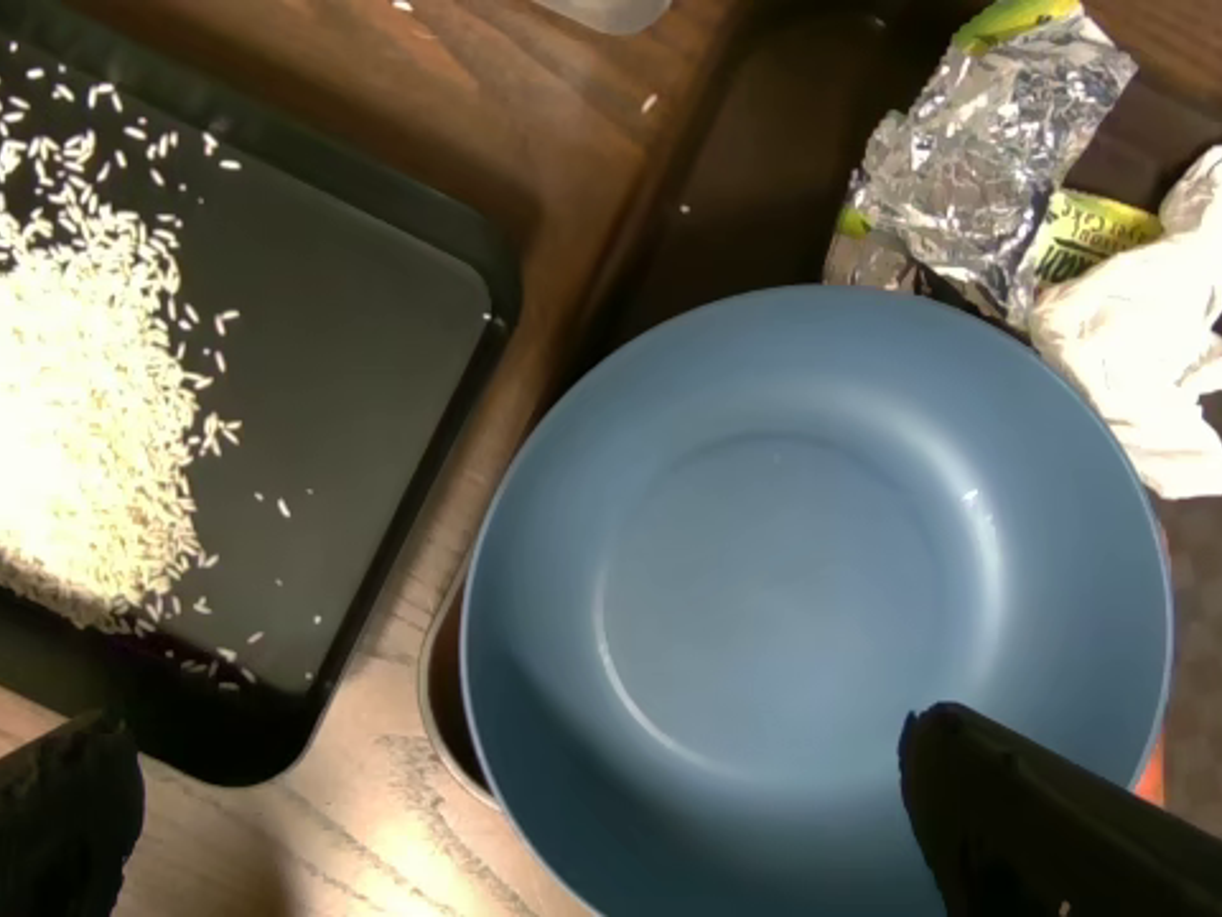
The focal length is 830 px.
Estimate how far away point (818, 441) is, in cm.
27.3
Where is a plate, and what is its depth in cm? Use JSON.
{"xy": [815, 587], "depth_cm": 27.8}
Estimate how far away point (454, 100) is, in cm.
27.2
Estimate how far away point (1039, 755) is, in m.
0.077
